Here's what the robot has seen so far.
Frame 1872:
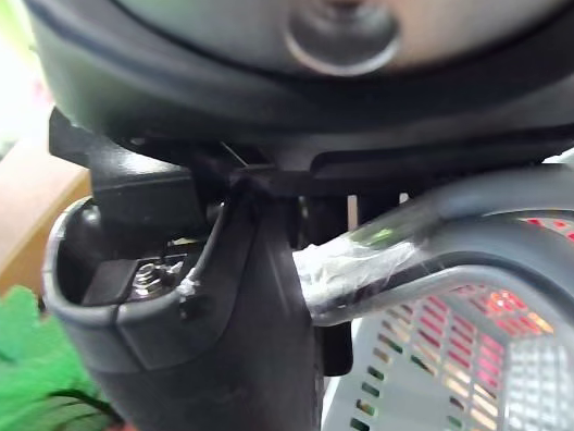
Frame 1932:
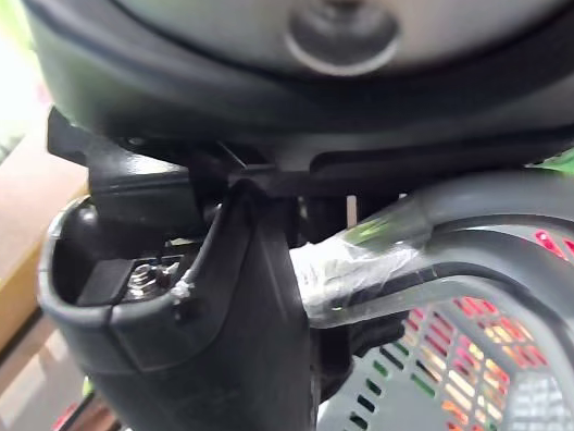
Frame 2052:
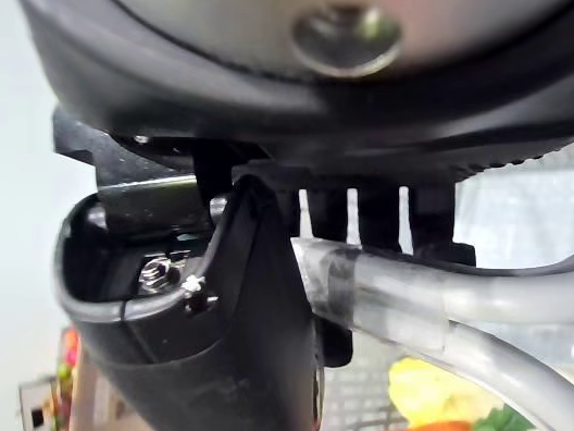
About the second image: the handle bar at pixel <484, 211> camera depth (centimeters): 6.3
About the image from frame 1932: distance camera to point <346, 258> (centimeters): 8.0
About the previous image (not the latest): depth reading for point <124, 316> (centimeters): 5.2
